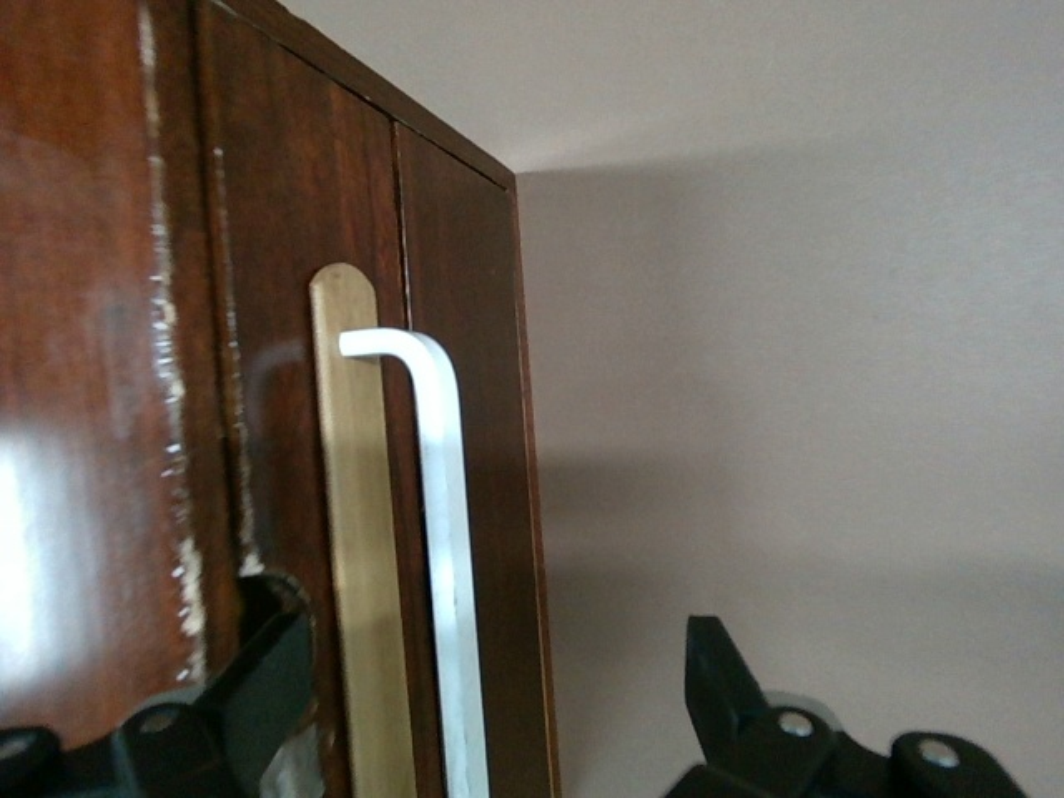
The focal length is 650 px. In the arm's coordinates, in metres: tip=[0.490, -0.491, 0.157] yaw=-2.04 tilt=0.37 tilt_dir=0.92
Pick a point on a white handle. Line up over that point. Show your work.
White handle: at (423, 356)
Where the gripper would land: (637, 523)
Offset right in the image ≈ -0.023 m
Offset up in the image ≈ 0.077 m
Image right, in the arm's axes = (cos(yaw), sin(yaw)) = (cos(-2.04), sin(-2.04)) = (-0.452, -0.892)
Image up, in the arm's axes = (-sin(yaw), cos(yaw)) = (0.892, -0.452)
Move = offset right × image right + offset up × image up = -0.023 × (-0.452, -0.892) + 0.077 × (0.892, -0.452) = (0.079, -0.014) m
Goal = tip + move = (0.490, -0.491) + (0.079, -0.014) = (0.569, -0.505) m
Length of the move = √(0.079² + (-0.014)²) = 0.080 m
Lined up before the move (within 0.02 m)? 0.080 ≥ 0.02, so no
